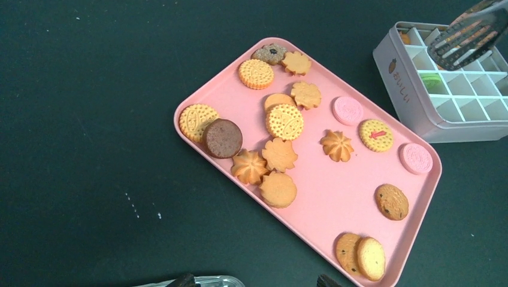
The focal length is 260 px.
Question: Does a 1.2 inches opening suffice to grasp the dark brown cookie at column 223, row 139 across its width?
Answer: No.

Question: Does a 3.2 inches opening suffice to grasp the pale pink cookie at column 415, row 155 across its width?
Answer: Yes.

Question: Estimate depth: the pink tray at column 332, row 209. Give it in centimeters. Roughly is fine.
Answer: The pink tray at column 332, row 209 sits about 30 centimeters away.

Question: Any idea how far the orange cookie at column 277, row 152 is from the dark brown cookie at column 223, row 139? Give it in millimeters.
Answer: About 64 millimeters, straight-line.

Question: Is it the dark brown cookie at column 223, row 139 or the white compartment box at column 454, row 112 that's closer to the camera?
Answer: The dark brown cookie is nearer.

